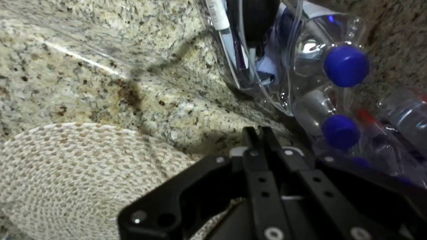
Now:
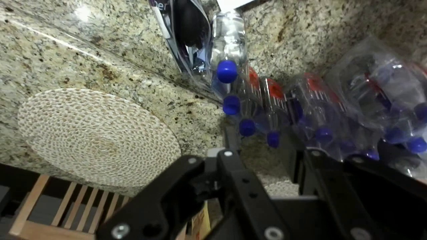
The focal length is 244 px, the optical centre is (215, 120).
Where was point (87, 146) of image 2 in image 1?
[89, 214]
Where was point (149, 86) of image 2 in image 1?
[190, 112]
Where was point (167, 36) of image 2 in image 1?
[225, 25]
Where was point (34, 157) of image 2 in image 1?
[14, 232]
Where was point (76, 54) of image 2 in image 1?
[79, 64]
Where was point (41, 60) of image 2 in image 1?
[24, 78]
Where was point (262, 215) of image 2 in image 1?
on the gripper
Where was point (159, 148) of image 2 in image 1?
hidden
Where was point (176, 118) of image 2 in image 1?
hidden
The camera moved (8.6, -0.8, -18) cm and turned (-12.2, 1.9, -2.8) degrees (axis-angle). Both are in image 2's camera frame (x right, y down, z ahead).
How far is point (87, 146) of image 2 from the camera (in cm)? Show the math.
In image 1: (89, 214)
Lens distortion: small
With the camera's turn undone = (89, 214) rotated by (12.2, -1.9, 2.8) degrees = (83, 153)
Parallax in y = 153 − 146 = 7 px, too small to triangulate
Depth by eye ≈ 60.9 cm
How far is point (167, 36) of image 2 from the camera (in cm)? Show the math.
In image 1: (225, 25)
Lens distortion: small
With the camera's turn undone = (225, 25) rotated by (12.2, -1.9, 2.8) degrees = (224, -41)
Parallax in y = -41 − 36 = -77 px
Pixels from centre = -41 − 120 = -161 px
Depth = (focal length × move down − pixels from centre × move ahead) ÷ parallax = (244 × (-0.8) − (-161) × (-18)) ÷ (-77) = (-195.2 − 2898) ÷ (-77) = -3093.2 ÷ (-77) = 40.2 cm
